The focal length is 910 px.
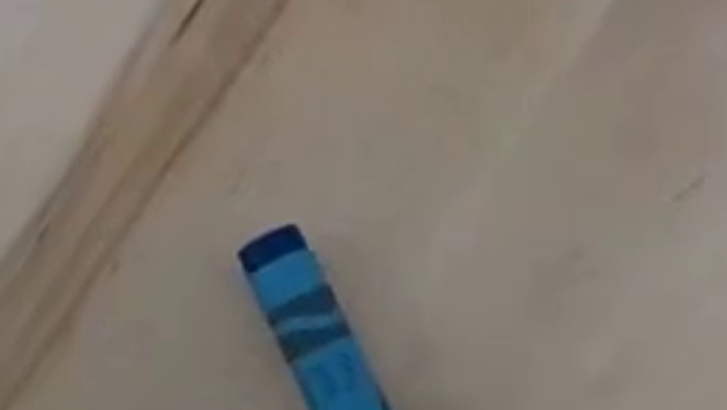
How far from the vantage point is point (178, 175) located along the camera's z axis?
0.107 m

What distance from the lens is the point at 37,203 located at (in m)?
0.105

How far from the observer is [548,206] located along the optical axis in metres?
0.109

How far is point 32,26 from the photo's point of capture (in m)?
0.110

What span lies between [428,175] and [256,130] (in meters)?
0.021

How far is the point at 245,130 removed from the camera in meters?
0.109

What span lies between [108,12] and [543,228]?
0.058m

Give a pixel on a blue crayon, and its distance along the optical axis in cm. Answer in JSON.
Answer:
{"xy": [338, 374], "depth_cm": 10.0}

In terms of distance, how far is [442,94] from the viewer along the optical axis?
11.1cm

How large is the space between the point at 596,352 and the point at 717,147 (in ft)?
0.095

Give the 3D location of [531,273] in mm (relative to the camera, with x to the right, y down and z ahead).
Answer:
(19, 8, 107)

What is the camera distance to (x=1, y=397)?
3.91 inches

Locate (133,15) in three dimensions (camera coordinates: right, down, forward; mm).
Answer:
(-28, -22, 111)

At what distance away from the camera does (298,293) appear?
0.333ft

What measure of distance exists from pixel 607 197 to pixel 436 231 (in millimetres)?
21
